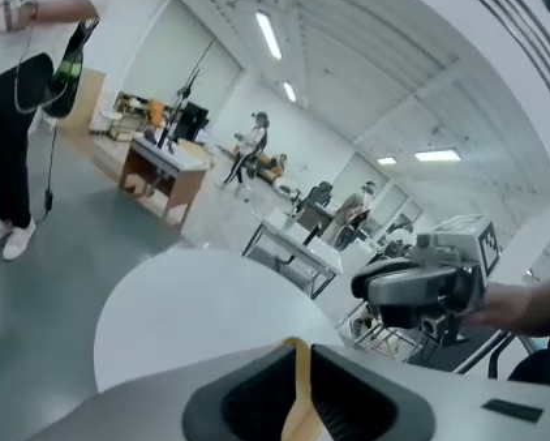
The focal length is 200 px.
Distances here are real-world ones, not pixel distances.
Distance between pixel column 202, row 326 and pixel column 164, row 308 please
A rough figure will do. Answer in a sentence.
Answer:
It's about 6 centimeters.
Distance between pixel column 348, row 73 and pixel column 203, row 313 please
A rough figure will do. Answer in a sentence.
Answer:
It's about 385 centimeters.
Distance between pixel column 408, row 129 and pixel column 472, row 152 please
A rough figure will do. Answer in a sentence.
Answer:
It's about 127 centimeters.
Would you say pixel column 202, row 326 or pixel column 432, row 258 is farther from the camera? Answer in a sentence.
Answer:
That would be pixel column 202, row 326.
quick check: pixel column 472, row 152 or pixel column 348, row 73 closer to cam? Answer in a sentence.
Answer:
Pretty sure it's pixel column 472, row 152.
